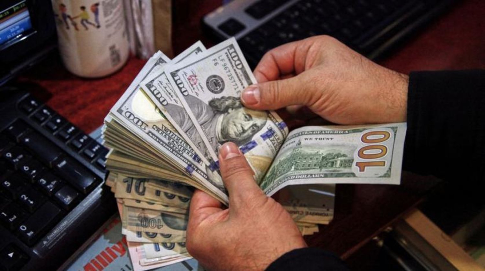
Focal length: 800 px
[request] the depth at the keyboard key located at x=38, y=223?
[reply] 59.2 cm
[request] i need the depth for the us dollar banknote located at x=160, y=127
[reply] 62.5 cm
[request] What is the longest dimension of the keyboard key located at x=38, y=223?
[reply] 3.5 cm
